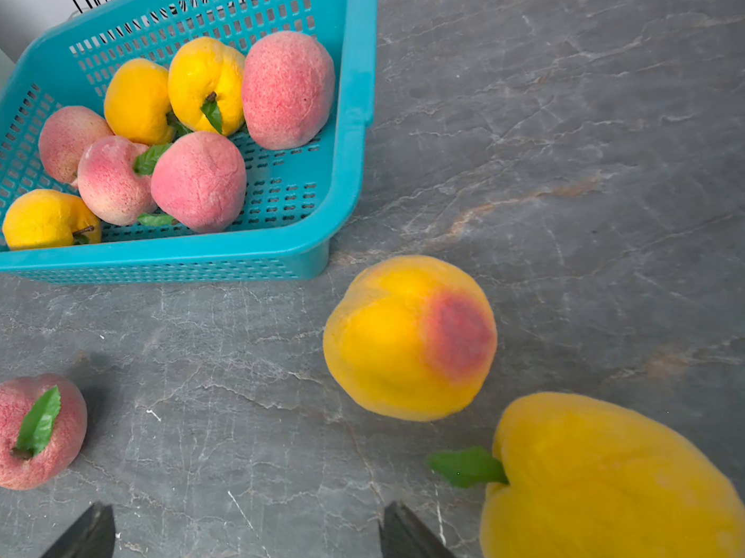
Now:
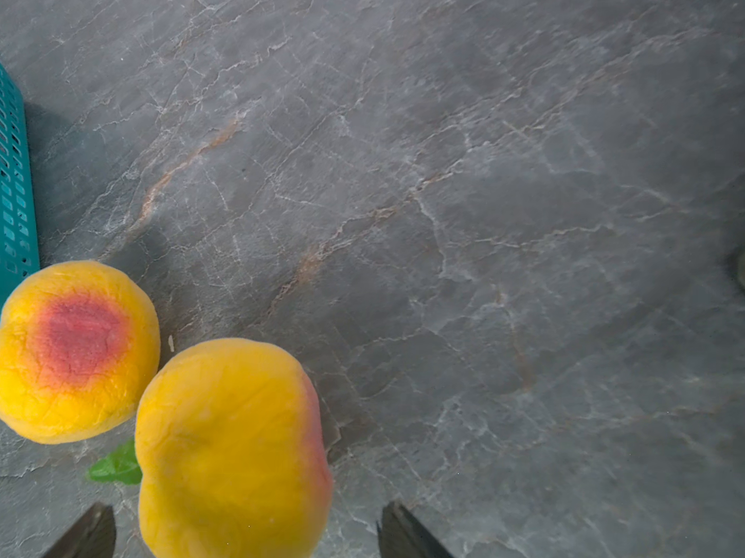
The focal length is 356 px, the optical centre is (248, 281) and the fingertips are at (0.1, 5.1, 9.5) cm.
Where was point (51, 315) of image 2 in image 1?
[442, 304]
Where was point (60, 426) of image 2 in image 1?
[396, 399]
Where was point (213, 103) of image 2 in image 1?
[567, 152]
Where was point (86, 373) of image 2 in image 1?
[460, 370]
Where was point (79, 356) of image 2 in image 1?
[460, 352]
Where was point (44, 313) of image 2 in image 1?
[437, 300]
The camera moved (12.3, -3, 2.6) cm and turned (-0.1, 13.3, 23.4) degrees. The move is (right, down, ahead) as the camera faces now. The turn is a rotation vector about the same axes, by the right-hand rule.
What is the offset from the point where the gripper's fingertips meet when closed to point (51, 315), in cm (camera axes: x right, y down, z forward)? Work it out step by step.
Same point in image 1: (442, 304)
Lens distortion: small
Without the rotation = (442, 304) rotated by (0.1, -13.3, -23.4) degrees = (341, 245)
Disparity in x = 341 - 51 = 290 px
Pixels from centre = 341 - 248 = 93 px
Depth = (focal length * move right - pixels from centre * move ahead) / disparity = (356 * 12.3 - 93 * 2.6) / 290 = (4378.8 - 241.8) / 290 = 4137 / 290 = 14.3 cm
Right of the camera = (x - centre x) * depth / focal length = (51 - 248) * 14.3 / 356 = -7.9 cm
Down from the camera = (y - centre y) * depth / focal length = (315 - 281) * 14.3 / 356 = 1.4 cm
Offset = (right, down, depth) - fingertips = (-7.9, 1.4, 14.3) - (0.1, 5.1, 9.5) = (-8.0, -3.7, 4.8) cm
Would the fingertips close on that exact spot? no
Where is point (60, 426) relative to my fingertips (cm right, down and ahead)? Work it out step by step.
Same point in image 1: (396, 399)
Lens distortion: small
Without the rotation = (396, 399) rotated by (0.1, -13.3, -23.4) degrees = (339, 342)
Disparity in x = 339 - 60 = 279 px
Pixels from centre = 339 - 248 = 91 px
Depth = (focal length * move right - pixels from centre * move ahead) / disparity = (356 * 12.3 - 91 * 2.6) / 279 = (4378.8 - 236.6) / 279 = 4142.2 / 279 = 14.8 cm
Right of the camera ≈ -7.8 cm
Down from the camera ≈ 5.6 cm
Offset = (right, down, depth) - fingertips = (-7.8, 5.6, 14.8) - (0.1, 5.1, 9.5) = (-7.9, 0.5, 5.3) cm
Would the fingertips close on that exact spot? no
